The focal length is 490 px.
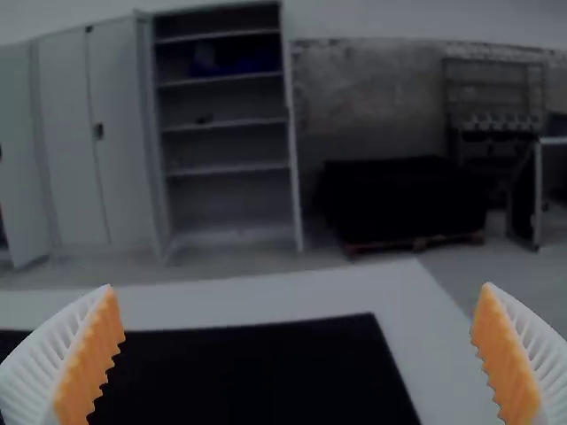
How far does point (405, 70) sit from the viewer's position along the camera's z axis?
3.695 metres

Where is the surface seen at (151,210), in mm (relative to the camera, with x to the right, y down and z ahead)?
(-964, -79, 3295)

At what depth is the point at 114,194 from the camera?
11.311ft

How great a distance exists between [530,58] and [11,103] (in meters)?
4.338

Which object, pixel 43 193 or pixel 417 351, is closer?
pixel 417 351

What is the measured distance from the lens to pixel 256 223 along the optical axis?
3806 mm

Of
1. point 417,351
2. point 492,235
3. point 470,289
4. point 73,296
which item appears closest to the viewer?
point 417,351

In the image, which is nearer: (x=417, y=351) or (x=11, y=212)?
(x=417, y=351)

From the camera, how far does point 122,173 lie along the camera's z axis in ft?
11.166

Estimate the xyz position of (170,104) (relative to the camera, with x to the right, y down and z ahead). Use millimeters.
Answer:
(-903, -883, 3527)

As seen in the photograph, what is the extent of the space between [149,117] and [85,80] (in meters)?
0.611

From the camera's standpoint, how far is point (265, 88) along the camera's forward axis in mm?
3514

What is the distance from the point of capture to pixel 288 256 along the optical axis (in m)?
3.311

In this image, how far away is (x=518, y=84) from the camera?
3707 mm

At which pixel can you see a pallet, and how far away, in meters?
(415, 243), 3.247 meters

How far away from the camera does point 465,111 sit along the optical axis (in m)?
3.785

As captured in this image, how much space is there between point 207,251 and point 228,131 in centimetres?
90.9

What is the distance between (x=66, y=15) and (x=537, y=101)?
411.0cm
